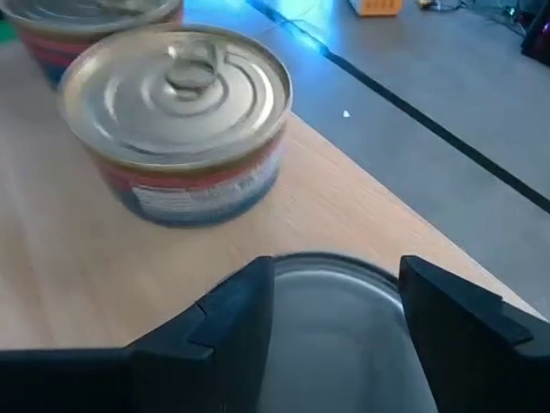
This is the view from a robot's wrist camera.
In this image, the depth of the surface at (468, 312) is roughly 7 cm.
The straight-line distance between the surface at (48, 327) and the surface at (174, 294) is 4 cm.
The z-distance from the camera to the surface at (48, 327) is 14 cm.
